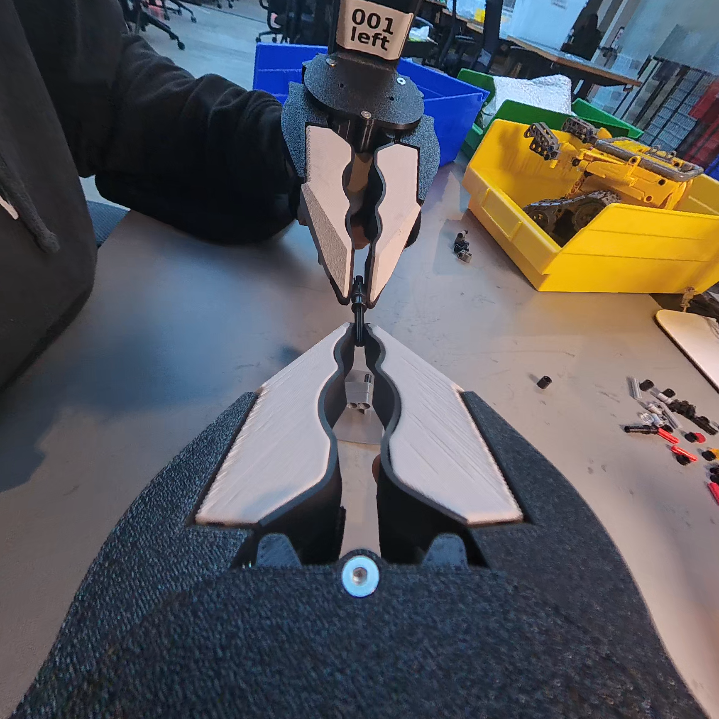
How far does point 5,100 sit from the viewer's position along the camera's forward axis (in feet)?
0.599

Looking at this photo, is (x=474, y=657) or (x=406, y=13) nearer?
(x=474, y=657)

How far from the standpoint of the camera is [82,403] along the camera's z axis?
7.35 inches

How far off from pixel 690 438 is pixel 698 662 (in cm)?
15.7

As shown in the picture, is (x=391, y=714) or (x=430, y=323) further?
(x=430, y=323)

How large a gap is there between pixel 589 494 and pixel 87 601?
0.249 metres

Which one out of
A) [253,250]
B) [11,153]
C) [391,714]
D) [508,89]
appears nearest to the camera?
[391,714]

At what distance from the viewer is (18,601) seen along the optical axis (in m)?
0.131

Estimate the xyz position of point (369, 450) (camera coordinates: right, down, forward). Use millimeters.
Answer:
(6, 55, 201)

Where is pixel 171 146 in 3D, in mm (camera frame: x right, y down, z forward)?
(-165, -186, 296)

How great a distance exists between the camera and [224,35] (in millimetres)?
3859

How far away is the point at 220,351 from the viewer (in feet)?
0.748

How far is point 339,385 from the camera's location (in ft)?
0.334

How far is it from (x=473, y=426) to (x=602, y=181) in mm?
424

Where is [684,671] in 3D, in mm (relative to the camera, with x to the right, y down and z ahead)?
(154, 149, 156)

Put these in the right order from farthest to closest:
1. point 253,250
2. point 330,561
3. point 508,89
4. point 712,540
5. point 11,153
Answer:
point 508,89 > point 253,250 > point 712,540 > point 11,153 > point 330,561

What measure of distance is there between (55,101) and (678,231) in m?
0.543

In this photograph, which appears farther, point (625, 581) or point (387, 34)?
point (387, 34)

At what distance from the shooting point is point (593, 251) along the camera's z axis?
31.7cm

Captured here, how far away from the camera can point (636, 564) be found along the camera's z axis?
18.5 cm

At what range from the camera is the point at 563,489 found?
0.069 m

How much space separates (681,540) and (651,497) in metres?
0.026

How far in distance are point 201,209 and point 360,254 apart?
0.149m
